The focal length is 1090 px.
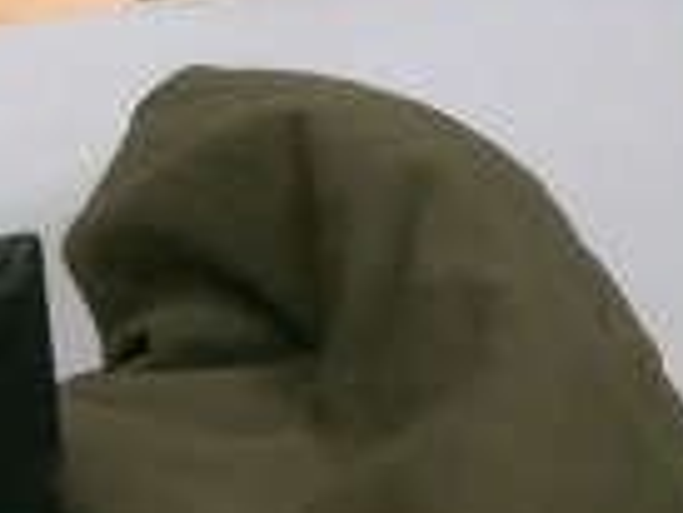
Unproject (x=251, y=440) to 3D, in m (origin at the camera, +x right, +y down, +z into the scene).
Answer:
(-0.010, 0.020, 0.122)

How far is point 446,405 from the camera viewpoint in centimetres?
10.8

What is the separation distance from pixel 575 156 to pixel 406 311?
10.14 inches

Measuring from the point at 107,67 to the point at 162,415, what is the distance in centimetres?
23.7

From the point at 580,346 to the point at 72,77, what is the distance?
0.254 meters

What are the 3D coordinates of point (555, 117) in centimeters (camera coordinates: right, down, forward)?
(7.6, -5.0, 38.1)

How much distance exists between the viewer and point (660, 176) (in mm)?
369

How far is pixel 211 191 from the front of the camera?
0.158 meters

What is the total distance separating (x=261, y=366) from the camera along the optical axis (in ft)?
0.475

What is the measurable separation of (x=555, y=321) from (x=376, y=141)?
0.040 m

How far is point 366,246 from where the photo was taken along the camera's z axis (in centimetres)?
13.2

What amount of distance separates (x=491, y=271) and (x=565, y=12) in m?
0.345

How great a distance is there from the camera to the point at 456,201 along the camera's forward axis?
131 mm

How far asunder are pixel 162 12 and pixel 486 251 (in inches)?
10.83

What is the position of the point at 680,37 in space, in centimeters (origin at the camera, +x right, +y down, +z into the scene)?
(14.2, -9.2, 44.5)

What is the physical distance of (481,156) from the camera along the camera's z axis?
141 millimetres

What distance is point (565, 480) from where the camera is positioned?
0.099 metres

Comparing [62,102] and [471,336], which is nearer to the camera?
[471,336]

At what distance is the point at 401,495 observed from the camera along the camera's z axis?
0.101 m
